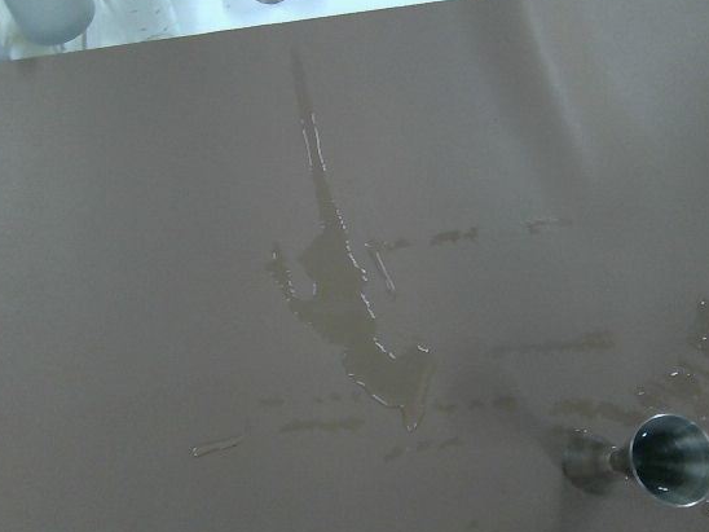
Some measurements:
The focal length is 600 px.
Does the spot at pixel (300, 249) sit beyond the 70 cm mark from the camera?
no
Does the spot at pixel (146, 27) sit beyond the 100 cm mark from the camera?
no
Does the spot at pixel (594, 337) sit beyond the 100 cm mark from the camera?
no
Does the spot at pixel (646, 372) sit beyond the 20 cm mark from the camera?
yes
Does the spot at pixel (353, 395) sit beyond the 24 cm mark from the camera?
yes
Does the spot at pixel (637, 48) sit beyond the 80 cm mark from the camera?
no
